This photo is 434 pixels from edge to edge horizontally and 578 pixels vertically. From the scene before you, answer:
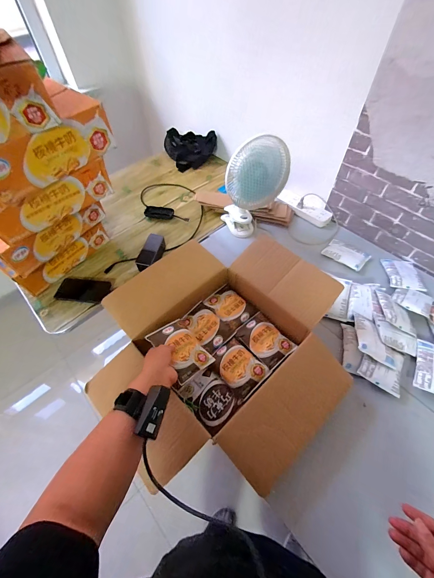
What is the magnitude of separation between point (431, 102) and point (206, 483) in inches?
58.83

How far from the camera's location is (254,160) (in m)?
0.771

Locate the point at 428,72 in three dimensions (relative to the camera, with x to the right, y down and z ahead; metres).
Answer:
(0.483, -0.493, 0.601)

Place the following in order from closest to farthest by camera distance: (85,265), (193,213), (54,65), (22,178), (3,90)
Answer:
(3,90), (22,178), (85,265), (193,213), (54,65)

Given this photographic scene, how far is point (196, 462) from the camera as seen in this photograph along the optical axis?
45.97 inches

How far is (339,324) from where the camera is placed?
0.714 meters

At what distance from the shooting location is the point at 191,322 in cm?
68.3

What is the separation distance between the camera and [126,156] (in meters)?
1.500

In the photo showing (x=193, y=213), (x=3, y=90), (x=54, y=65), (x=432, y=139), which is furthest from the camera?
(x=54, y=65)

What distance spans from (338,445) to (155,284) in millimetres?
552

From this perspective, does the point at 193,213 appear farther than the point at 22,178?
Yes

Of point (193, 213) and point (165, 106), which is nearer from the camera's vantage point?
point (193, 213)

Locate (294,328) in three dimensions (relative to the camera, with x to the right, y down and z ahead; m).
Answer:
(0.187, 0.094, 0.632)

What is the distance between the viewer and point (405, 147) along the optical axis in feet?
2.317

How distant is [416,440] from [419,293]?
394 mm

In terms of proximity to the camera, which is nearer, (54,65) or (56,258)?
(56,258)

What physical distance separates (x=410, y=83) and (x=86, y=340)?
177.6cm

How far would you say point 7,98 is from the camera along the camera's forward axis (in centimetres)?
46.7

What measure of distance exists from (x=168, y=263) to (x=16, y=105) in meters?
0.404

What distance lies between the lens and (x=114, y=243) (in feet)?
3.127

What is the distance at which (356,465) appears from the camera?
56.6 cm

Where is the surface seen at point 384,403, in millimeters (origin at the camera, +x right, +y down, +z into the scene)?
(386, 264, 606)

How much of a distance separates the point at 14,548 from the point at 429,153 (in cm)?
147.5
